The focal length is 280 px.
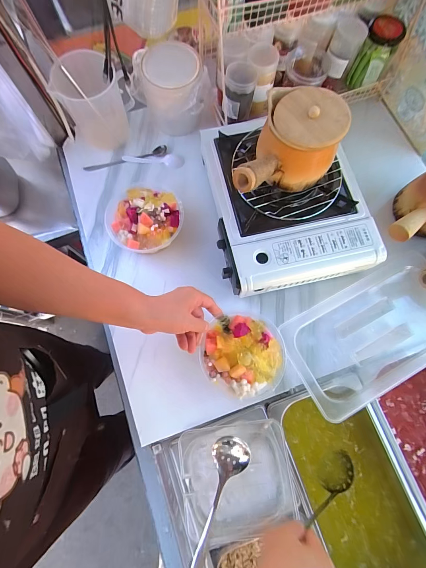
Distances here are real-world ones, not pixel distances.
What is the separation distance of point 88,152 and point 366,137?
2.165 feet

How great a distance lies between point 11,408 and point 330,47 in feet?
2.737

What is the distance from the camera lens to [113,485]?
47.14 inches

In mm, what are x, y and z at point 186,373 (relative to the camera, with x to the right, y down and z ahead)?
(-48, 163, 505)

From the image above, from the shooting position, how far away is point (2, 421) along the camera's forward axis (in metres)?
0.218

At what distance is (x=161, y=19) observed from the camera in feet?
1.400

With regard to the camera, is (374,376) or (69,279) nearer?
(69,279)

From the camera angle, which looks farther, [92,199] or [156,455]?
[92,199]

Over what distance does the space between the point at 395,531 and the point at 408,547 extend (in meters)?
0.026

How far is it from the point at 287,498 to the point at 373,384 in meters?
0.228

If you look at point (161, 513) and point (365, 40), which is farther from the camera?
point (365, 40)

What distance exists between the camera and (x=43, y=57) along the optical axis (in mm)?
466

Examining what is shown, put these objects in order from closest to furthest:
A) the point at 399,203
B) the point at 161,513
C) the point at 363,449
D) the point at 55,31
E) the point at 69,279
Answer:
the point at 69,279
the point at 161,513
the point at 363,449
the point at 399,203
the point at 55,31

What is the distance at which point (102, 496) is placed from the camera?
1.178 metres

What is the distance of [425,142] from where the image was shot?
2.027 ft

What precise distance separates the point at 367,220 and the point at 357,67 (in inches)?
15.39

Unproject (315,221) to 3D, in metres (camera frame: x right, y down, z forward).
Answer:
(0.182, -0.110, 0.489)

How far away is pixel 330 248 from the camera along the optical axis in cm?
47.5

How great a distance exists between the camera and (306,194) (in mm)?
485

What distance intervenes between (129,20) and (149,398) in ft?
1.992

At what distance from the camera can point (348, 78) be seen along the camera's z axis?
641mm

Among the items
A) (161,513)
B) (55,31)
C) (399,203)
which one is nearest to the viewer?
(161,513)

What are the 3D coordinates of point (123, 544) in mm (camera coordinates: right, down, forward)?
(-377, 1101, 1169)
